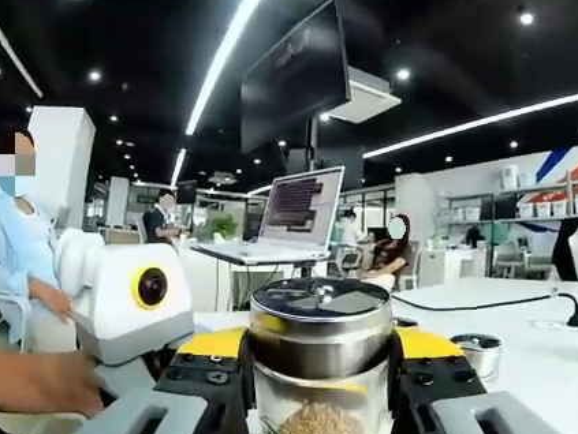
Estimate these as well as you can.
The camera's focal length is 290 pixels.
(1) Estimate the distance from the camera to the spot at pixel [342, 341].
Solution: roughly 8.3 cm
(2) how far the low jar seen at [481, 354] from the bottle seen at [321, 345]
Solution: roughly 14.3 cm
(3) How far back from the lens is the spot at pixel [305, 41]?
Solution: roughly 74.3 cm
(4) Could you estimate how far the spot at pixel [470, 139] is from the camera?
Solution: roughly 439.4 cm
(5) How far is the spot at pixel [462, 374] away from the spot at pixel [305, 41]?
Solution: roughly 88.6 cm
(6) the depth at the bottle seen at [321, 345]?
Solution: roughly 8.3 cm
